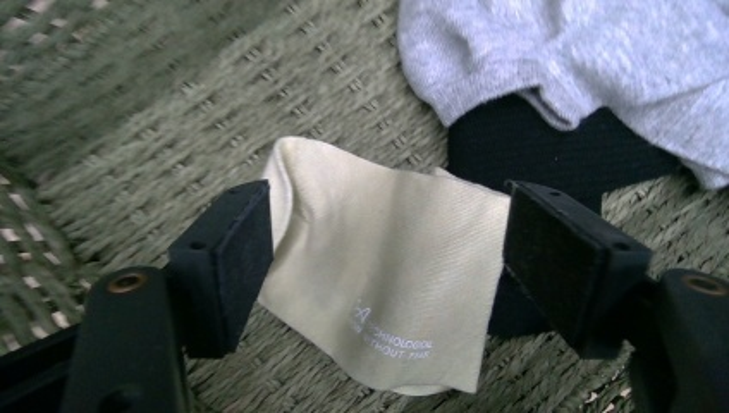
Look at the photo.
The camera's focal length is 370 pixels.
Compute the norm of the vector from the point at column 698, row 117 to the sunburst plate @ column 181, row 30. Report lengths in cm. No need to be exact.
No sunburst plate visible.
The point at column 303, row 83 is how far from the camera (cm)? No need to be exact.
Approximately 16cm.
What depth does the camera see the cream cloth @ column 379, row 284 at (cm)? No need to be exact.
Approximately 14cm.
